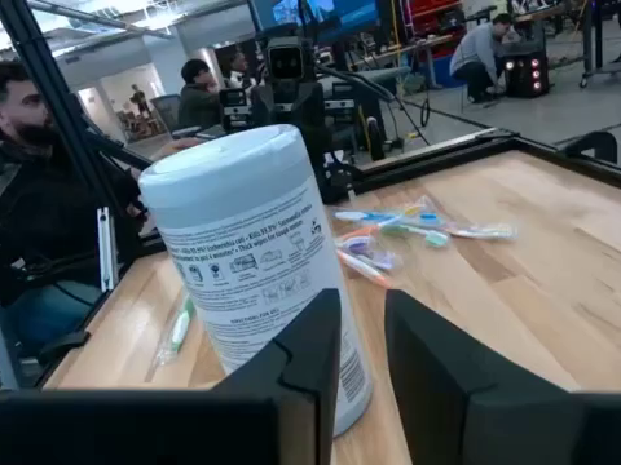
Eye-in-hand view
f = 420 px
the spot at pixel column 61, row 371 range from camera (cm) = 49.5
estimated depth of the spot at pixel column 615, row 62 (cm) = 427.5
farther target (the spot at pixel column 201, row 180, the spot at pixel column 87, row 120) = spot at pixel column 87, row 120
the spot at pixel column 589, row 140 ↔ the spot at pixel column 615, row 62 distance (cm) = 489.6
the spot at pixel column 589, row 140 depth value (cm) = 59.8
